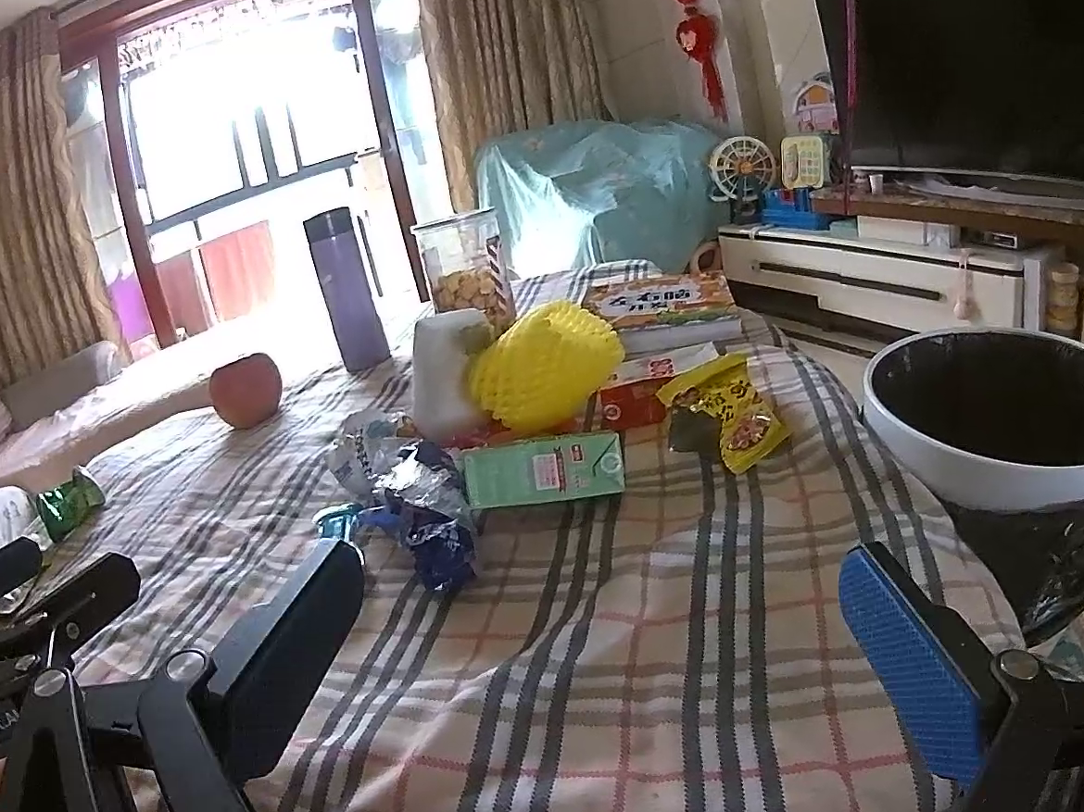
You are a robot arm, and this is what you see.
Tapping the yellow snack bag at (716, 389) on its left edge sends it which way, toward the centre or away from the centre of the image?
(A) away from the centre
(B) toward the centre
(A)
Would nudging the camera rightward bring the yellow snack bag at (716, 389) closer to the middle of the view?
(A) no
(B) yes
(B)
